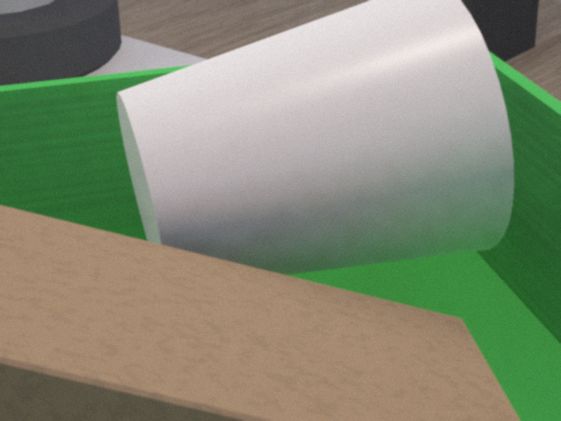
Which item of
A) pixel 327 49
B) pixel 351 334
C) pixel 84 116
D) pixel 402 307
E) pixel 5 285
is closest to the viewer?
pixel 5 285

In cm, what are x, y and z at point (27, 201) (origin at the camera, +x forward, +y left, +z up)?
(37.3, 8.5, 0.3)

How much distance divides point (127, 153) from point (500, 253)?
0.443 feet

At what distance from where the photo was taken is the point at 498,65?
0.366 m

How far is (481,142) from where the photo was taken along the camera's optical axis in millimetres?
294

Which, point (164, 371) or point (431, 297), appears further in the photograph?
point (431, 297)

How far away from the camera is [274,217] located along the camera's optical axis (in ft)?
0.963

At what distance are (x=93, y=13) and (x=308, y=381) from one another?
406mm

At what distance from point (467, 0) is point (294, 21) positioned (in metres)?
0.705

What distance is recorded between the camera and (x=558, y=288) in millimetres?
343

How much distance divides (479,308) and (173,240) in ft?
0.403

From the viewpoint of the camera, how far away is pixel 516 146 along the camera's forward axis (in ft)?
1.173

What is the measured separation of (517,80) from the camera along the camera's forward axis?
35.3cm

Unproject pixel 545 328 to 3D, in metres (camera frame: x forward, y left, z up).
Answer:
(0.355, -0.085, -0.038)

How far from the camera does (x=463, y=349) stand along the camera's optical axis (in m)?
0.255

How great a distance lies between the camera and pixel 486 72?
294mm
